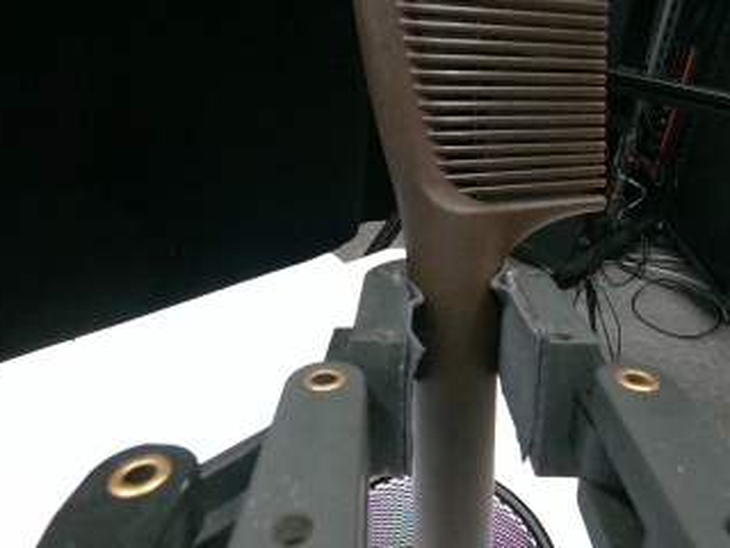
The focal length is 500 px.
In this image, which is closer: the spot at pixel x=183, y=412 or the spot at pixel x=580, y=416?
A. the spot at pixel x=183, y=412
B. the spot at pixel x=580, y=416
B

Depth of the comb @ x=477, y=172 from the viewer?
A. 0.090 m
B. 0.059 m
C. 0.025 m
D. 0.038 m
A

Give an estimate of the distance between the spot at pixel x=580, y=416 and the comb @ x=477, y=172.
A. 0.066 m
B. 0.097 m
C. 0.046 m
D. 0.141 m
C

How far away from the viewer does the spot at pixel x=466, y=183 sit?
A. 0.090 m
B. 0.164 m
A

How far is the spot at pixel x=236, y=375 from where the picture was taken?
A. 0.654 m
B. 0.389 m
B

